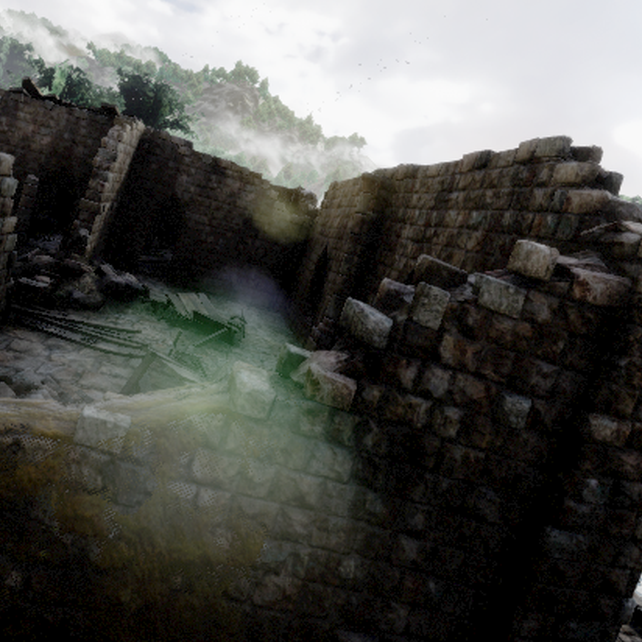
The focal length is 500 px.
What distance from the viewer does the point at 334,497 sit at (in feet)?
20.4

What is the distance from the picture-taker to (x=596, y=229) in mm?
6901

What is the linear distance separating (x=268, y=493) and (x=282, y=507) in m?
0.25

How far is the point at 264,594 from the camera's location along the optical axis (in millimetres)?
6274

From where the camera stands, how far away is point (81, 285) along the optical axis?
51.6ft

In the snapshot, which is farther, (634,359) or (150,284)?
(150,284)

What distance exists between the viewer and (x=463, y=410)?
6293 mm

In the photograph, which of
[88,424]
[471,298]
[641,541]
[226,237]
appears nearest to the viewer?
[88,424]

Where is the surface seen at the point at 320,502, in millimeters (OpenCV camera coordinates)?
(-47, 2066, 6191)

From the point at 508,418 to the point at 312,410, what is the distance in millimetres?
2342

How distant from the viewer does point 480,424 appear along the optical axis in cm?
638

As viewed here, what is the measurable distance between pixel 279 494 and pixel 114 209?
60.9 ft

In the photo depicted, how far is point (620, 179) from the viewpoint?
7.90m

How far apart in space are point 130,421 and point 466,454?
155 inches

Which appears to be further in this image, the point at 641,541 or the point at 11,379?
the point at 11,379

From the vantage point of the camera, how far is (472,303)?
6005 mm

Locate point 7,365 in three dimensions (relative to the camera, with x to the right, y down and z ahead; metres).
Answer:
(-6.29, 0.88, 9.58)

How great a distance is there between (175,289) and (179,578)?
60.0ft

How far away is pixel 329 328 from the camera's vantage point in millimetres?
15959

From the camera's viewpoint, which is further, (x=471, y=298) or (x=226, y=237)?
(x=226, y=237)

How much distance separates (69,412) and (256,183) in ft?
65.7

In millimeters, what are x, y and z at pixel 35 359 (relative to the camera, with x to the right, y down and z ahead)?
(-6130, 805, 10283)

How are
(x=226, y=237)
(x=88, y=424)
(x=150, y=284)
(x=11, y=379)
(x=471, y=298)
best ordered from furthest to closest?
(x=226, y=237) > (x=150, y=284) > (x=11, y=379) > (x=471, y=298) > (x=88, y=424)
